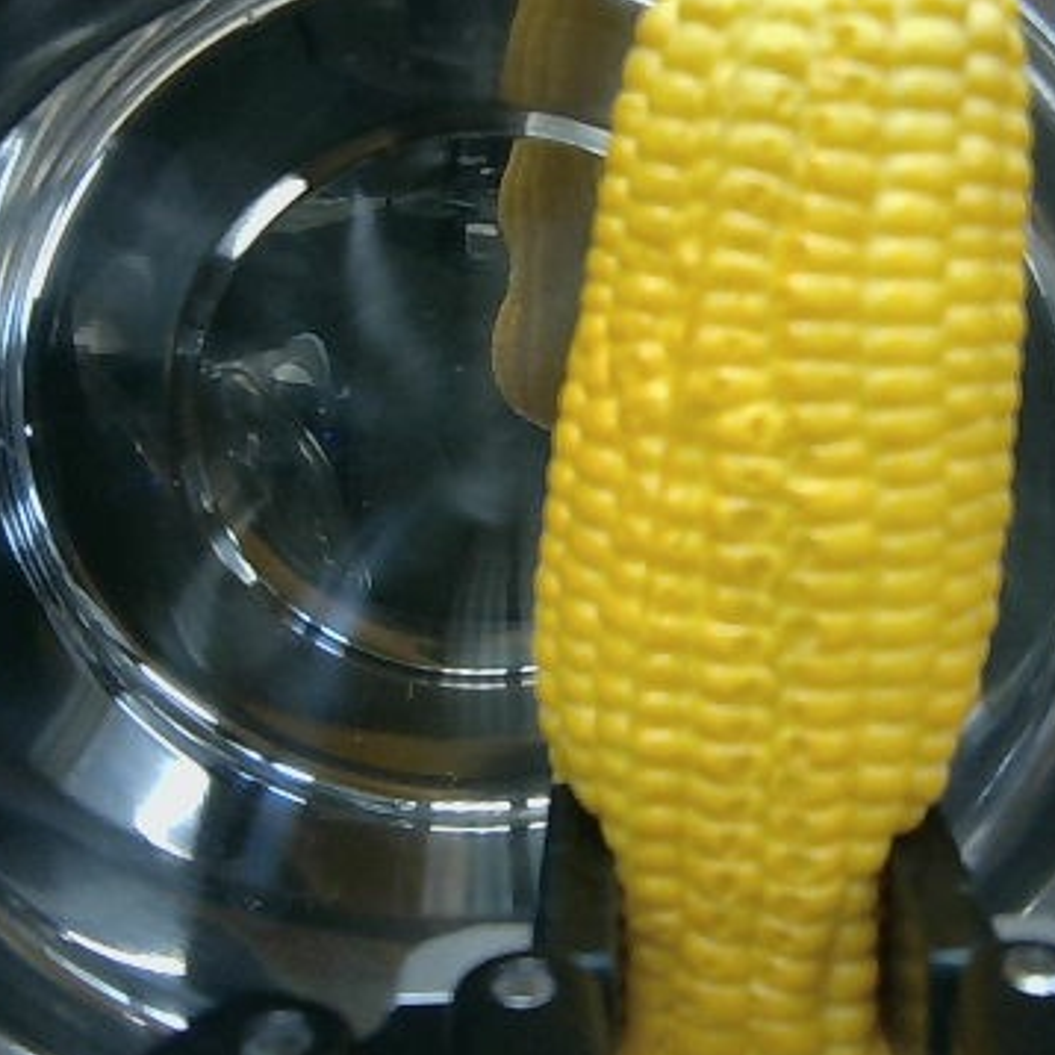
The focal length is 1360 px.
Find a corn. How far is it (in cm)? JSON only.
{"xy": [782, 467], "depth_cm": 13.0}
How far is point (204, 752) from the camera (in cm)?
28.8
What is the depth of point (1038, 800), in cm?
24.4
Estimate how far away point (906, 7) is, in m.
0.125
